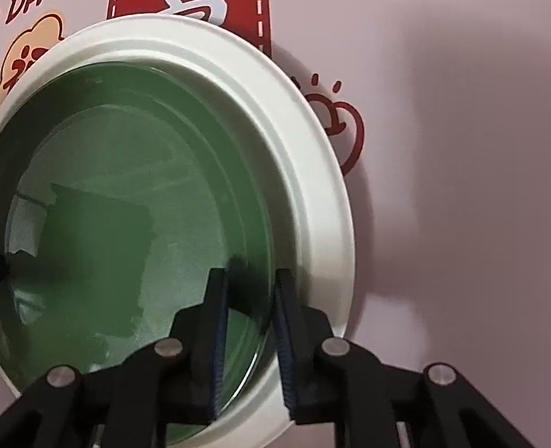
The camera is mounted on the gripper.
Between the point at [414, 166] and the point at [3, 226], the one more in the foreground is the point at [414, 166].
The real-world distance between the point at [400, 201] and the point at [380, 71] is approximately 2 inches.
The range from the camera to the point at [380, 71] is 5 inches.
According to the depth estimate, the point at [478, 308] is 5 inches from the camera.
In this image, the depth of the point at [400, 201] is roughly 5 inches.
